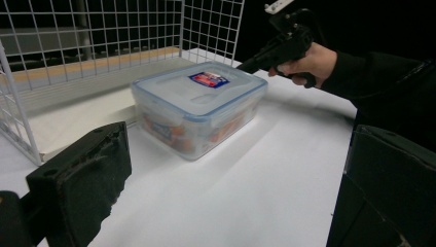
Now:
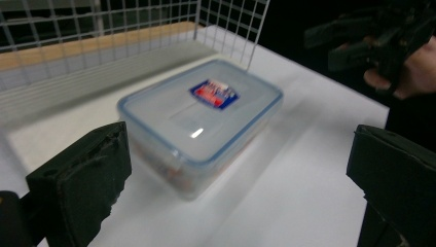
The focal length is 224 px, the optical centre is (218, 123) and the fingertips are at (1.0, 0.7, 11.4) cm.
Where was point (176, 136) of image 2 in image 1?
[179, 101]
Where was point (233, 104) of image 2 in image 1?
[225, 85]
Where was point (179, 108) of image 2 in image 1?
[181, 86]
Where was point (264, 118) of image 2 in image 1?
[252, 96]
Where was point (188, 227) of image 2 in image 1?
[190, 181]
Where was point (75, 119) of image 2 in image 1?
[76, 113]
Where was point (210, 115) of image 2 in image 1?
[206, 91]
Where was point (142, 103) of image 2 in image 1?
[151, 83]
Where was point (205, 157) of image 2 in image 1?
[202, 113]
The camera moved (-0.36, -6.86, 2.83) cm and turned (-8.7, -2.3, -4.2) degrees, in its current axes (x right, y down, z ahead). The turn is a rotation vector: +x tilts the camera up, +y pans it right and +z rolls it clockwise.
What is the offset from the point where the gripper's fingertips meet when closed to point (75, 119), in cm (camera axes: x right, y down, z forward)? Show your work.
Same point in image 1: (76, 113)
Lens distortion: small
Without the rotation = (76, 113) rotated by (8.7, 2.3, 4.2) degrees = (88, 69)
Parallax in y = 69 - 119 = -50 px
Pixels from centre = 69 - 123 = -54 px
Depth = (focal length * move down - pixels from centre * move ahead) / parallax = (224 * (-6.86) - (-54) * 2.83) / (-50) = (-1536.64 - (-152.82)) / (-50) = -1383.82 / (-50) = 27.7 cm
Right of the camera ~ -17.8 cm
Down from the camera ~ -0.5 cm
Offset = (right, down, depth) - fingertips = (-17.8, -0.5, 27.7) - (1.0, 0.7, 11.4) = (-18.8, -1.2, 16.3) cm
Between the fingers? no
